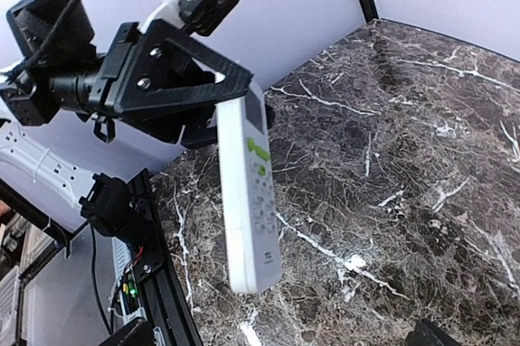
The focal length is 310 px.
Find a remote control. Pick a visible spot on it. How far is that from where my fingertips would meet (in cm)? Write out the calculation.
Where the fingertips would meet: at (281, 340), depth ≈ 9.4 cm
Remote control: at (254, 259), depth ≈ 15.5 cm
Ahead = object depth - fingertip depth = 15.5 - 9.4 = 6.1 cm
Right of the fingertips ≈ -1.4 cm
Down from the fingertips ≈ -1.3 cm
Total distance = √(ahead² + right² + down²) = √(6.1² + (-1.4)² + (-1.3)²) = 6.4 cm
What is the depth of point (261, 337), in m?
0.345
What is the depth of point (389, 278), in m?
0.328
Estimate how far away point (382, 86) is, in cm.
53.4
